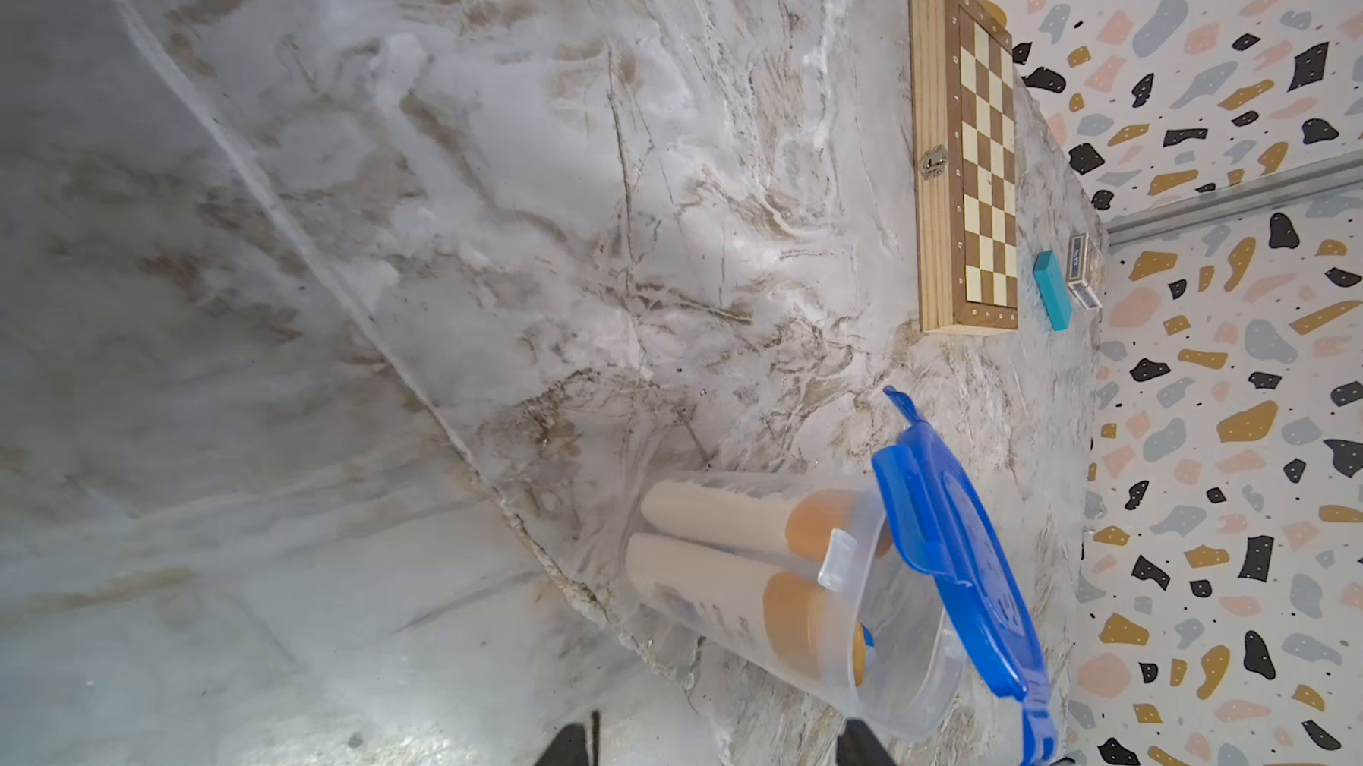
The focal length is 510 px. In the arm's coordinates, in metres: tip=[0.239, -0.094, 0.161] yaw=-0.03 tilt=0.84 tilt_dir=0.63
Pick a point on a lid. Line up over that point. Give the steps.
Lid: pixel (944, 533)
Going straight down, the gripper lands at: (477, 593)
Gap right in the image ≈ 0.086 m
Gap up in the image ≈ 0.031 m
Image right, in the arm's axes = (cos(yaw), sin(yaw)) = (cos(-0.03), sin(-0.03)) = (1.000, -0.030)
Image up, in the arm's axes = (-sin(yaw), cos(yaw)) = (0.030, 1.000)
Move = gap right × image right + gap up × image up = 0.086 × (1.000, -0.030) + 0.031 × (0.030, 1.000) = (0.087, 0.028) m
New position = tip + move = (0.239, -0.094) + (0.087, 0.028) = (0.326, -0.066) m
Length of the move = √(0.087² + 0.028²) = 0.091 m
Lined up to begin with (within 0.02 m)? 0.091 ≥ 0.02, so no
